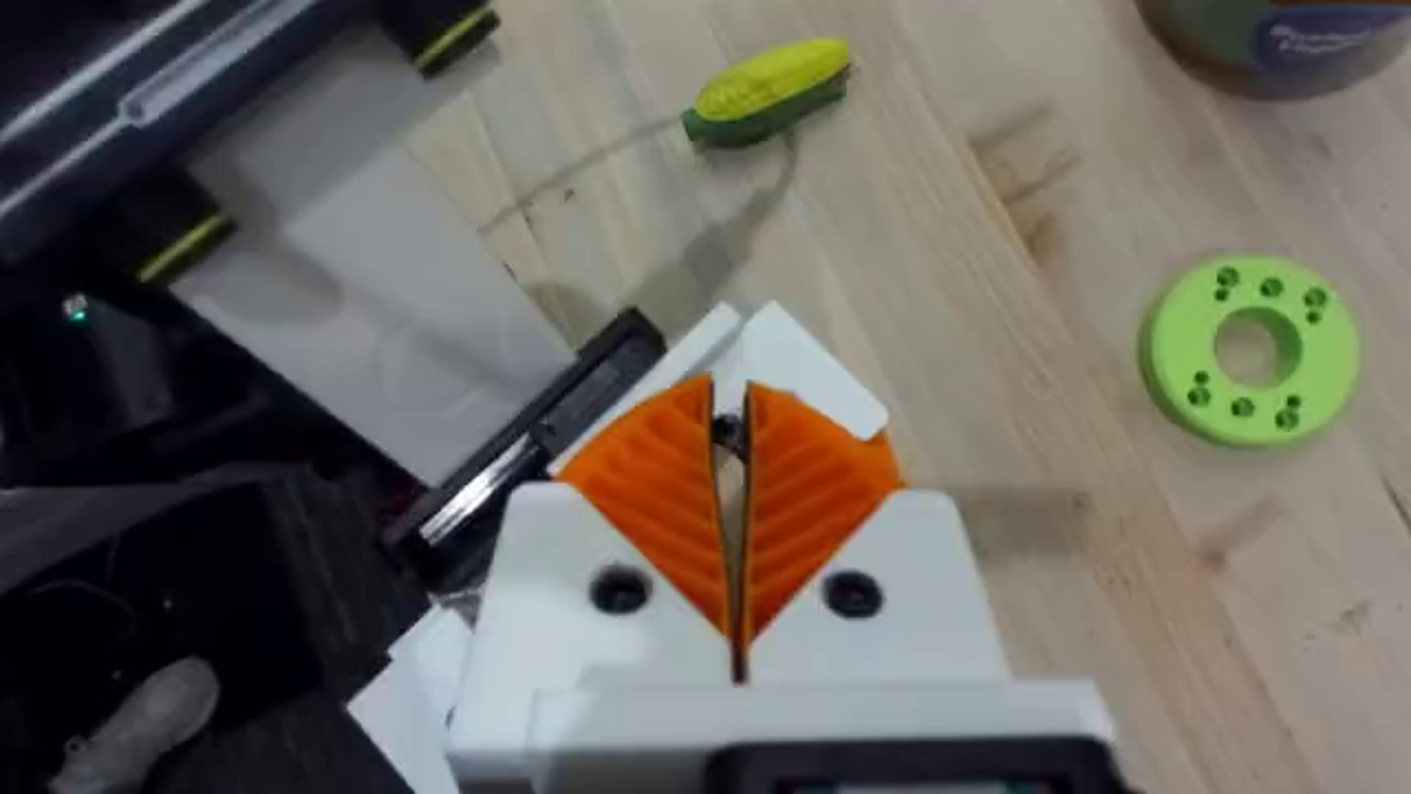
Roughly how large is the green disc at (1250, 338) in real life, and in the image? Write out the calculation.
Actual span ≈ 8.8 cm
Edge pixels: (1250, 256), (1250, 446)
Span in the image = 446 - 256 = 190 px
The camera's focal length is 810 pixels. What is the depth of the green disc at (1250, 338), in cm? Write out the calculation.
Distance = focal length * actual span / span in the image = 810 * 8.8 / 190 = 37.5 cm
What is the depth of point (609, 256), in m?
0.43
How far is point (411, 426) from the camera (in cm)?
20.8
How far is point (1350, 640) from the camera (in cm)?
36.5
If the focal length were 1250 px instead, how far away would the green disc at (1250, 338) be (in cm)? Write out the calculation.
Distance = focal length * actual span / span in the image = 1250 * 8.8 / 190 = 57.9 cm
